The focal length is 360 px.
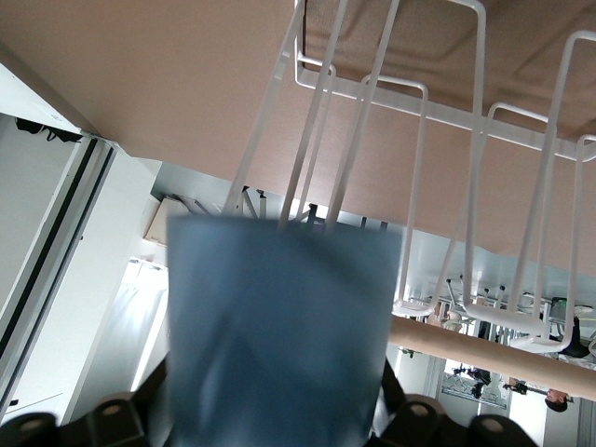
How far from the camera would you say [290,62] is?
25.8 centimetres

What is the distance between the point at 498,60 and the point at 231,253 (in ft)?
0.67

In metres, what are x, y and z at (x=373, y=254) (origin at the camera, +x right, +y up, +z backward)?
(0.020, -0.007, -0.097)

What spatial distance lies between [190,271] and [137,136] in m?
0.47

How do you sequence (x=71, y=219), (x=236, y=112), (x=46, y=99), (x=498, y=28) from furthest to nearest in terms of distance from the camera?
(x=71, y=219) > (x=46, y=99) > (x=236, y=112) > (x=498, y=28)

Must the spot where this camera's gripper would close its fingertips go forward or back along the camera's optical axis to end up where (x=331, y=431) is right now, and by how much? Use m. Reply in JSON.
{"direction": "back", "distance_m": 0.067}

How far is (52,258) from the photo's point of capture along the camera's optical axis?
53.7cm

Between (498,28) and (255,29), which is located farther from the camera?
(255,29)

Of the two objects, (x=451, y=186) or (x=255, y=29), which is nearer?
(x=255, y=29)

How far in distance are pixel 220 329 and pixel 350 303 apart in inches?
1.35

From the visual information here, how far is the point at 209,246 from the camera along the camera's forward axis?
3.57 inches

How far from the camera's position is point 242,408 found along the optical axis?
0.09 m

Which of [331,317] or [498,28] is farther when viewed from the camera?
[498,28]

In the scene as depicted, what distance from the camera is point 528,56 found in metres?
0.20

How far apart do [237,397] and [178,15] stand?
0.25 meters

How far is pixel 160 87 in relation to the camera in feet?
1.13

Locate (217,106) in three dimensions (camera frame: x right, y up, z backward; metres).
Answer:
(-0.081, 0.118, -0.351)

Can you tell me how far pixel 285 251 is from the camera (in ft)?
0.30

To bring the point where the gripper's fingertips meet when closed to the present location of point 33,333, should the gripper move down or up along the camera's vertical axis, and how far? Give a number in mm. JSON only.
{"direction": "down", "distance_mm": 96}

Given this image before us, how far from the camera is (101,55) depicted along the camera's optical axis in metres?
0.32

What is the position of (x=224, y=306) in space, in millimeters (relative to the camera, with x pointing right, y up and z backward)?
(-19, -20, -91)

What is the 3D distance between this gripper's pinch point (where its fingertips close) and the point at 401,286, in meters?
0.09

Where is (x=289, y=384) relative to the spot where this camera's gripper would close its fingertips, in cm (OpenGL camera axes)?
(0.7, 2.2, 7.1)

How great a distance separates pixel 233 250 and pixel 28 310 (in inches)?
23.05

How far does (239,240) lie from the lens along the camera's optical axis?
3.53 inches

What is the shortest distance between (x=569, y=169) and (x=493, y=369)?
0.22 metres

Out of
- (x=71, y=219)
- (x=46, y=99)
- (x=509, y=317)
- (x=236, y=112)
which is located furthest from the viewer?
(x=71, y=219)
